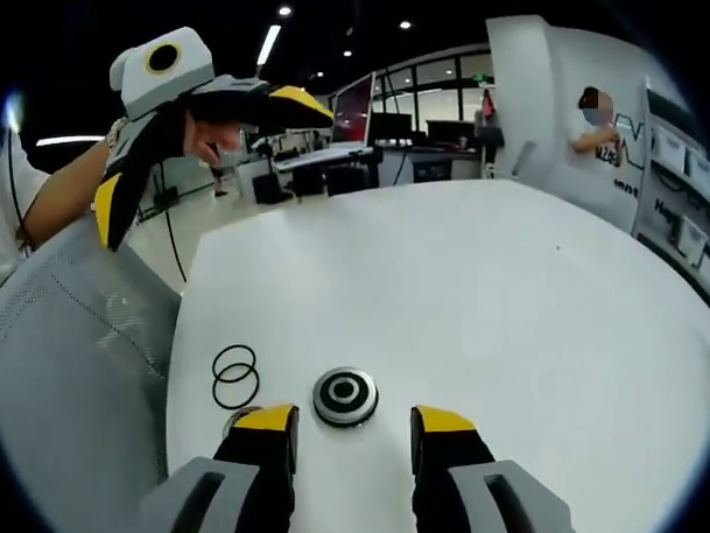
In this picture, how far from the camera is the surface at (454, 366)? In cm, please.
~16.9 cm
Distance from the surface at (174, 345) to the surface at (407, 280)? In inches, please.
~10.7 in
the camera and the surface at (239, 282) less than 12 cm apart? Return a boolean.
false
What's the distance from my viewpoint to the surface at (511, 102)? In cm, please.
~136.5 cm
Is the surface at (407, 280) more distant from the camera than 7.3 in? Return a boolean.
true
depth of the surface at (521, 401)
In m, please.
~0.130 m
